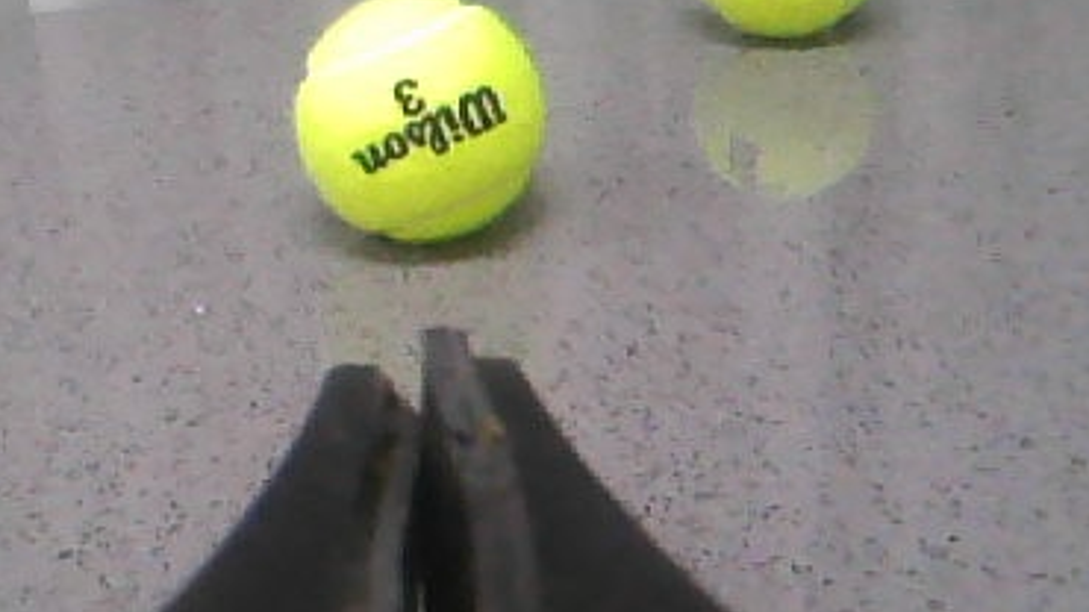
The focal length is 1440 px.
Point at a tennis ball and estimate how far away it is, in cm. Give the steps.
Location: (419, 116)
Endpoints: (292, 116), (545, 116)
Span in pixels = 545 − 292 = 253 px
Physical span ≈ 6.7 cm
Depth = focal length × physical span ÷ span in pixels = 1440 × 6.7 ÷ 253 = 38.1 cm
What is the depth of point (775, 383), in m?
0.311
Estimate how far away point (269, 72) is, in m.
0.554
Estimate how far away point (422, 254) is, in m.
0.387
